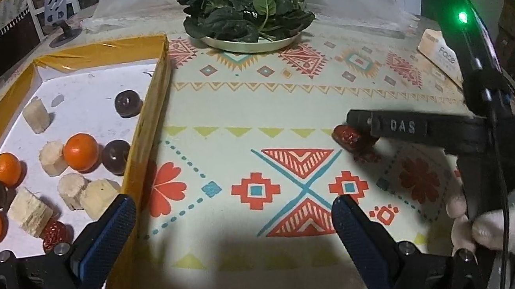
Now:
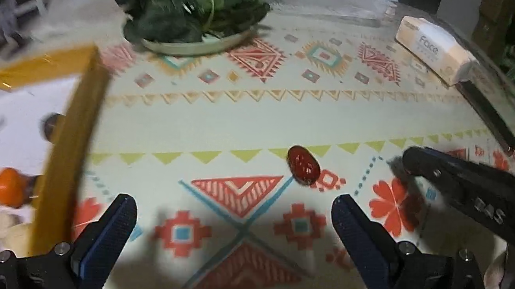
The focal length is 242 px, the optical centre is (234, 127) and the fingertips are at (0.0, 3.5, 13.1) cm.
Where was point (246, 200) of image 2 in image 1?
[306, 166]
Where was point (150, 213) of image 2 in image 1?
[227, 174]
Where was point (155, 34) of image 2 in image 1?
[217, 32]
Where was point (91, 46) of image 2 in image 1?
[160, 35]
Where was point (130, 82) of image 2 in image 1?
[195, 71]
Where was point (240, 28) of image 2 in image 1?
[291, 33]
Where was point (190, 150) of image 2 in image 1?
[257, 127]
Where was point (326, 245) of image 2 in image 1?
[369, 204]
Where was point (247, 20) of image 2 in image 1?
[296, 27]
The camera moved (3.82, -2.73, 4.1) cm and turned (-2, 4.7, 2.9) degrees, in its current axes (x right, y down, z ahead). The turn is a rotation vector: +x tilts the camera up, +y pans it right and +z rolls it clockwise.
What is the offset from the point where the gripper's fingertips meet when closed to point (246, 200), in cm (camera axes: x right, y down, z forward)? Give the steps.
Match in image 1: (306, 166)
Lens distortion: small
Corrected for the turn = (306, 166) rotated by (2, -4.7, -2.9) degrees = (286, 154)
Parallax in y = 154 - 200 = -46 px
Pixels from centre = 154 - 127 = 27 px
Depth = (focal length · move down - pixels from centre · move ahead) / parallax = (242 · (-2.73) - 27 · 4.1) / (-46) = (-660.66 - 110.7) / (-46) = -771.36 / (-46) = 16.8 cm
Right of the camera ≈ 0.8 cm
Down from the camera ≈ 5.3 cm
From the fingertips = (right, down, depth) - fingertips = (0.8, 5.3, 16.8) - (0.0, 3.5, 13.1) = (0.8, 1.8, 3.7) cm
Is that point where the fingertips would close? no
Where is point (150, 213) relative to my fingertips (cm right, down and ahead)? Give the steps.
Match in image 1: (227, 174)
Lens distortion: too large to triangulate
Depth ≈ 15.2 cm
Right of the camera ≈ -5.8 cm
Down from the camera ≈ 6.0 cm
From the fingertips = (right, down, depth) - fingertips = (-5.8, 6.0, 15.2) - (0.0, 3.5, 13.1) = (-5.8, 2.5, 2.1) cm
Is that point where the fingertips would close? no
